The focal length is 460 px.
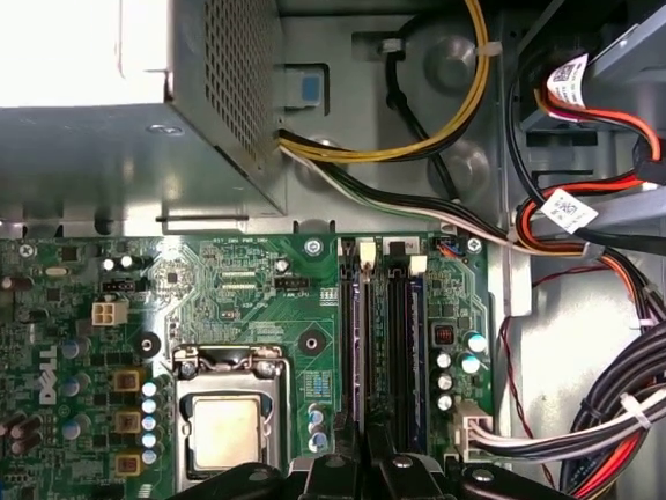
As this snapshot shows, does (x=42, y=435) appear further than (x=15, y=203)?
Yes

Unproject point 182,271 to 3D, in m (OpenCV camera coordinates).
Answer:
(-0.069, 0.010, 0.209)

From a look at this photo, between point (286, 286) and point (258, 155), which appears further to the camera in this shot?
point (286, 286)

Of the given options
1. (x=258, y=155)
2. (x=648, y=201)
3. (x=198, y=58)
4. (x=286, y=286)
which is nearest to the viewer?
(x=198, y=58)

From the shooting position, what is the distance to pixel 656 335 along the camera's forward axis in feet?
0.507

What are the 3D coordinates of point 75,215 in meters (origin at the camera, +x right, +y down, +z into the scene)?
(-0.114, -0.015, 0.202)

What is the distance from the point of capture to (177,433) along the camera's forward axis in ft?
0.656

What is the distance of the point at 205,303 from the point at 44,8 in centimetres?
15.3

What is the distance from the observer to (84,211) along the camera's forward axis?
0.187m

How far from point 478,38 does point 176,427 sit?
0.652ft

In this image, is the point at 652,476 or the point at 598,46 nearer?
the point at 598,46

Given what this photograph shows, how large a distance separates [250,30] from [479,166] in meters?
0.129

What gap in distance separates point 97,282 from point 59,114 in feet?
0.508

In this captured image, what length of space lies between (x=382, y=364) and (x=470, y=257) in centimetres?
6.2

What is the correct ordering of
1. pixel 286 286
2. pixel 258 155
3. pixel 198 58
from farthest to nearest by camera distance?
pixel 286 286 > pixel 258 155 > pixel 198 58

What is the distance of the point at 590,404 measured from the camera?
163 mm

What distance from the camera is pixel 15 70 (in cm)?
6.9

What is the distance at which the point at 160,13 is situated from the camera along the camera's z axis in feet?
0.227

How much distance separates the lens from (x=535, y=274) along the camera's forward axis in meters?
0.220

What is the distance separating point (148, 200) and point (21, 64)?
9.9 cm

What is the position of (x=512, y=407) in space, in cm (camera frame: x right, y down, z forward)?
(8.4, 7.4, 21.4)

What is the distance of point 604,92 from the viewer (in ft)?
0.536

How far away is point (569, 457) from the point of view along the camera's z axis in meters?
0.155
